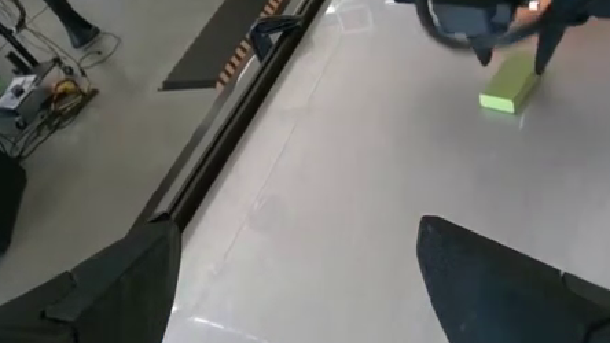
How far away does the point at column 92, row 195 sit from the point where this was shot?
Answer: 195.8 cm.
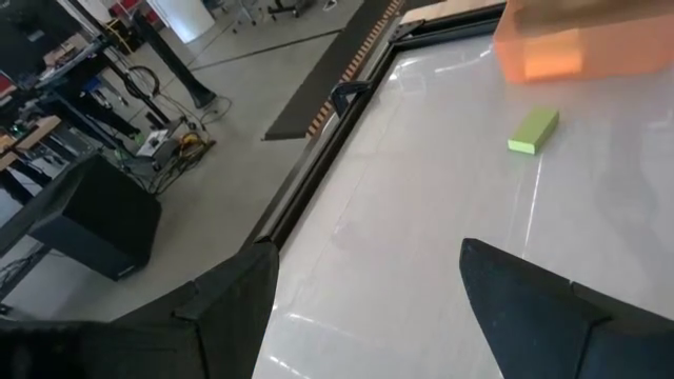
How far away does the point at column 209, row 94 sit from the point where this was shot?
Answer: 341.1 cm.
